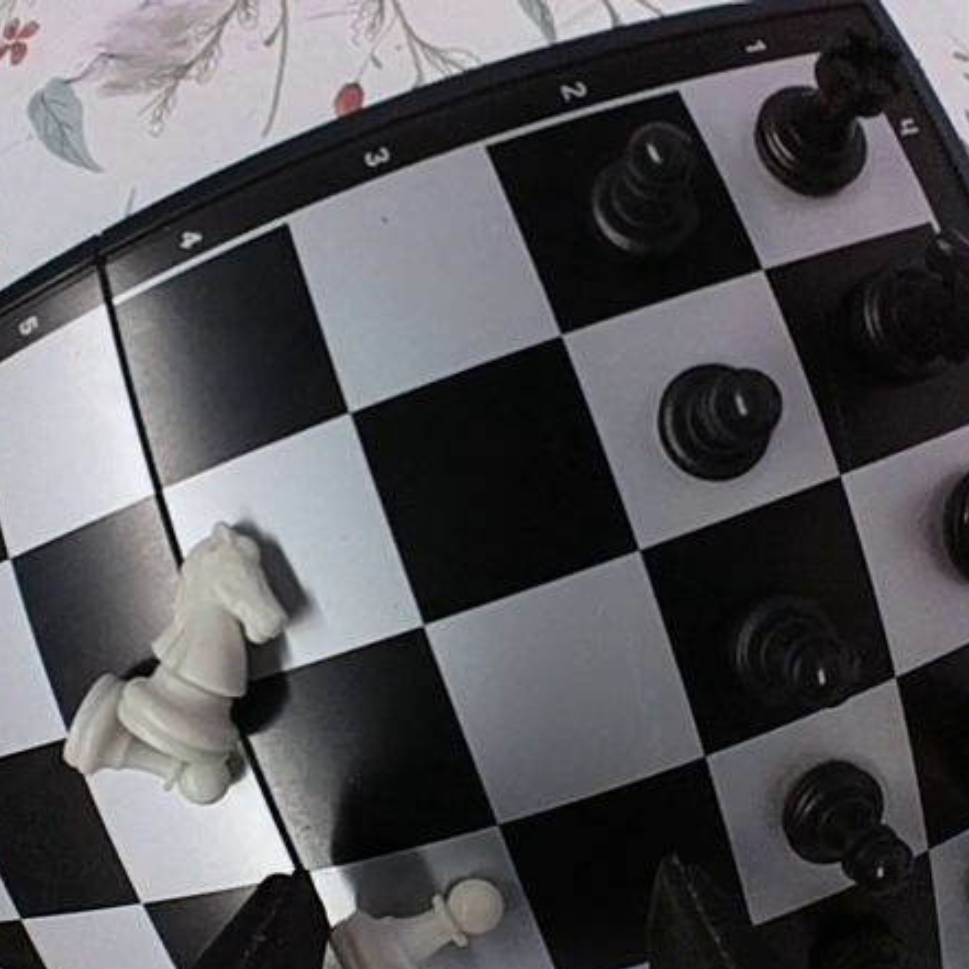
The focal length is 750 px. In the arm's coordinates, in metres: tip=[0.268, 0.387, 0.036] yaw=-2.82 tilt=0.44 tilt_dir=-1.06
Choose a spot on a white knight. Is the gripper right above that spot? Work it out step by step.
White knight: pixel (216, 616)
Where the gripper would land: (484, 882)
Error right in the picture ≈ -0.035 m
Error up in the picture ≈ 0.040 m
Picture right, in the arm's axes = (cos(yaw), sin(yaw)) = (cos(-2.82), sin(-2.82)) = (-0.949, -0.316)
Picture up, in the arm's axes = (-sin(yaw), cos(yaw)) = (0.316, -0.949)
Move = error right × picture right + error up × picture up = -0.035 × (-0.949, -0.316) + 0.040 × (0.316, -0.949) = (0.046, -0.027) m
Goal = tip + move = (0.268, 0.387) + (0.046, -0.027) = (0.314, 0.360) m
Length of the move = √(0.046² + (-0.027)²) = 0.053 m
Lined up (within 0.02 m)? 0.053 ≥ 0.02, so no
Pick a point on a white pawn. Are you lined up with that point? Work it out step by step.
White pawn: pixel (414, 934)
Where the gripper would land: (484, 882)
Error right in the picture ≈ -0.010 m
Error up in the picture ≈ -0.008 m
Picture right, in the arm's axes = (cos(yaw), sin(yaw)) = (cos(-2.82), sin(-2.82)) = (-0.949, -0.316)
Picture up, in the arm's axes = (-sin(yaw), cos(yaw)) = (0.316, -0.949)
Move = error right × picture right + error up × picture up = -0.010 × (-0.949, -0.316) + (-0.008) × (0.316, -0.949) = (0.007, 0.011) m
Goal = tip + move = (0.268, 0.387) + (0.007, 0.011) = (0.275, 0.398) m
Length of the move = √(0.007² + 0.011²) = 0.013 m
Lined up (within 0.02 m)? 0.013 < 0.02, so yes
